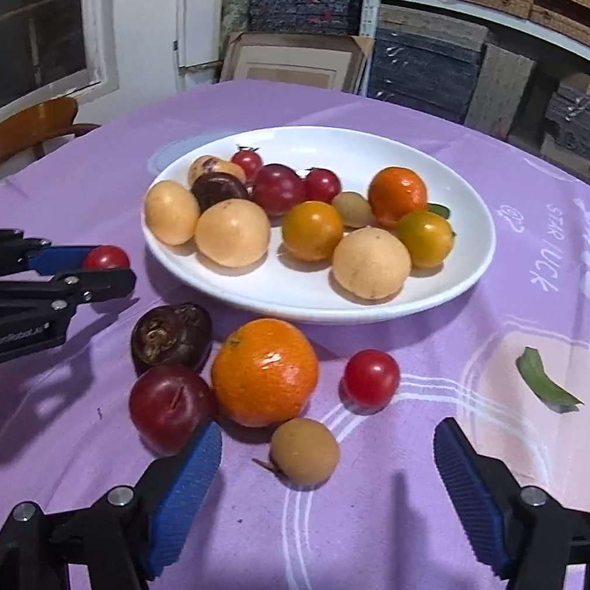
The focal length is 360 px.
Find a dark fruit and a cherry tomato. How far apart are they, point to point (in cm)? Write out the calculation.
Dark fruit: at (168, 334), depth: about 16.9 cm
Cherry tomato: at (373, 373), depth: about 16.5 cm
Gap across the image: about 10.3 cm
Depth gap = 16.9 - 16.5 = 0.4 cm
Distance = sqrt(gap across the image^2 + depth gap^2) = sqrt(10.3^2 + 0.4^2) = 10.3 cm
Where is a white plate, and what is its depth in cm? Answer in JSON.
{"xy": [275, 289], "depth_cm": 21.2}
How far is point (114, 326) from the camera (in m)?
0.20
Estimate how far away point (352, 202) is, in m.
0.24
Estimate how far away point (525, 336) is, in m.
0.22
